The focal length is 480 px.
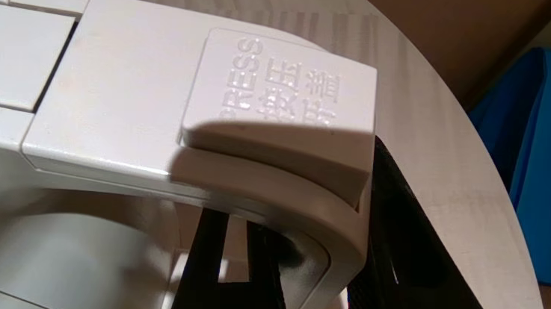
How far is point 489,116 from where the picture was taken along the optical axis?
0.54 m

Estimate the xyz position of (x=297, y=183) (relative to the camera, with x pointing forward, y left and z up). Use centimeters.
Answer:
(7.5, -0.3, -0.5)

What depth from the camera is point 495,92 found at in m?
0.54

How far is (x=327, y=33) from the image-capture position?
1.006 feet

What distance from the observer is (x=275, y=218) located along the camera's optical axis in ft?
0.25

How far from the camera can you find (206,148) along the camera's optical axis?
0.07 m

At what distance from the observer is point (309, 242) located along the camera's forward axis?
0.08 metres

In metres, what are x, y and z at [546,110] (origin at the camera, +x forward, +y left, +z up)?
(0.459, -0.256, 0.041)

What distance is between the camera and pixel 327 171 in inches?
3.03

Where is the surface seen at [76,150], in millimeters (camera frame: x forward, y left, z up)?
(68, 28, 1)

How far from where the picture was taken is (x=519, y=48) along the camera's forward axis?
57.0 cm

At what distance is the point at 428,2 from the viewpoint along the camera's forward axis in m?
0.50
